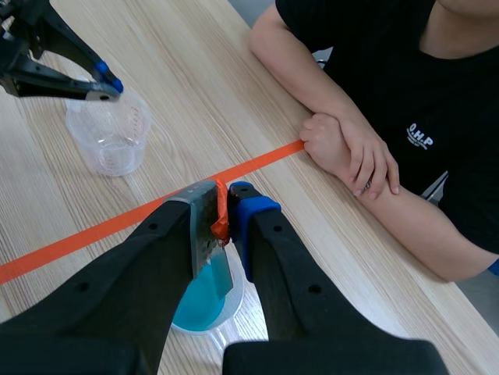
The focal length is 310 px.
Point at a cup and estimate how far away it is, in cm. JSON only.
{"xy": [110, 132], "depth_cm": 44.2}
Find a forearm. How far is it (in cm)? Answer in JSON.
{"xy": [279, 51], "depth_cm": 57.4}
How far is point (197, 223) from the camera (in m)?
0.107
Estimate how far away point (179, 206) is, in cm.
10.0
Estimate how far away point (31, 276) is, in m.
0.334
